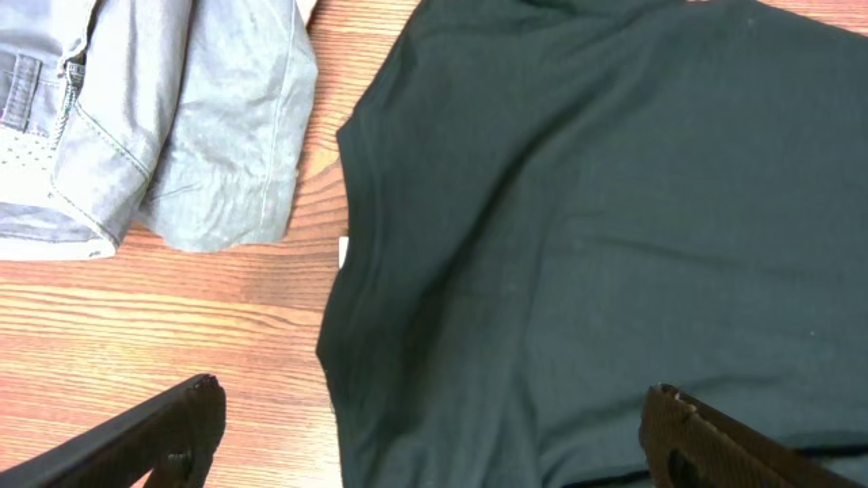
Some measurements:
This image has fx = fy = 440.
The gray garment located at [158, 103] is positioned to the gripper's left.
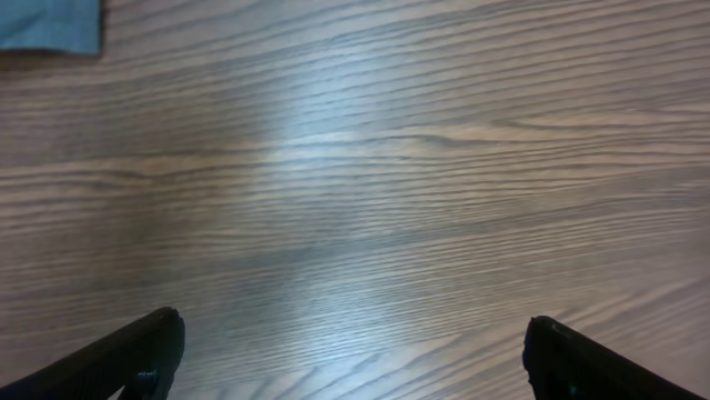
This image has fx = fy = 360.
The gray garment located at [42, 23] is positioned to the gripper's left.
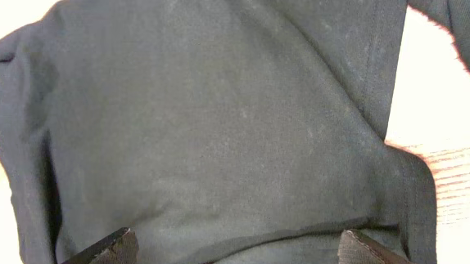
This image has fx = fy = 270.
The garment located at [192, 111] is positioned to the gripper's left.
